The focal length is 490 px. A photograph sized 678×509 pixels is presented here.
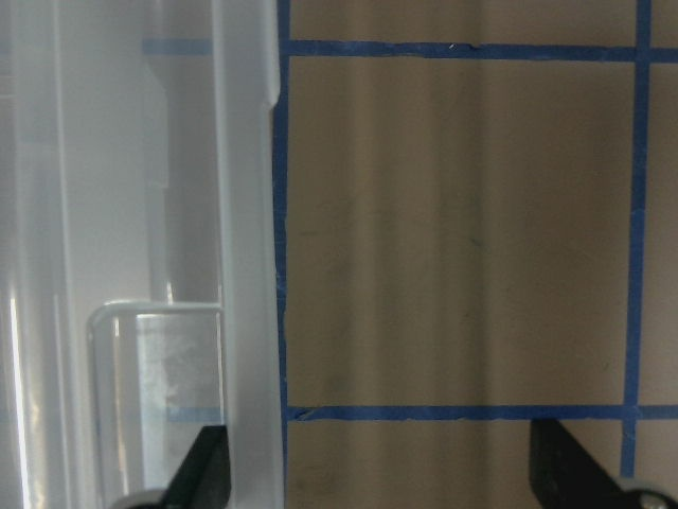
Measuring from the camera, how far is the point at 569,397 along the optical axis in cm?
33.5

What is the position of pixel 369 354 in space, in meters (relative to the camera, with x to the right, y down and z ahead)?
(0.019, 0.067, 0.331)

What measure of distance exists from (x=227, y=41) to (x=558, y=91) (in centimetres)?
22.5

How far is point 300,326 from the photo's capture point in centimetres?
32.9

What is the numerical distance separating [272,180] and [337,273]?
0.243 ft

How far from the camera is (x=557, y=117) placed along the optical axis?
32.6 cm

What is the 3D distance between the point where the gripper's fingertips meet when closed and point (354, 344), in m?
0.170

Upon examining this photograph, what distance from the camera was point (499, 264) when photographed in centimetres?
33.0

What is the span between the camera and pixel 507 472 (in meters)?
0.337

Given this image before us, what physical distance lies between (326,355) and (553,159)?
0.655 ft

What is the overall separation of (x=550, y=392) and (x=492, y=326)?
62mm

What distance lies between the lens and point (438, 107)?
32.4 cm

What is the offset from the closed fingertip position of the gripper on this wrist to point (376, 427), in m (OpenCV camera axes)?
(0.012, 0.060, 0.173)

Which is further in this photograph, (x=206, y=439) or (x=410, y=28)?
(x=410, y=28)

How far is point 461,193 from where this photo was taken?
327 millimetres

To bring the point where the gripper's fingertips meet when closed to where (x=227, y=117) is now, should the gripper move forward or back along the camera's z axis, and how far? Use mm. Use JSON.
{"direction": "forward", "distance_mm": 42}

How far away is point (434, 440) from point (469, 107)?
0.224 metres

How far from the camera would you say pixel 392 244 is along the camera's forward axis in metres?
0.328

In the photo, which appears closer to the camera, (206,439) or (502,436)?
(206,439)

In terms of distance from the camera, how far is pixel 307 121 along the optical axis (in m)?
0.322

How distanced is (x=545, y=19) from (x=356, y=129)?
14.3 centimetres

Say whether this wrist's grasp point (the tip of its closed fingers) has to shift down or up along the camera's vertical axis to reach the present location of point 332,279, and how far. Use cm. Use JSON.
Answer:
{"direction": "up", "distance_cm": 4.1}

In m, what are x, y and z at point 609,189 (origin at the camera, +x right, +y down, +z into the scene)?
(0.179, -0.044, 0.329)

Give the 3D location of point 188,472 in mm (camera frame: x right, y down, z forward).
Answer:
(-37, 52, 118)
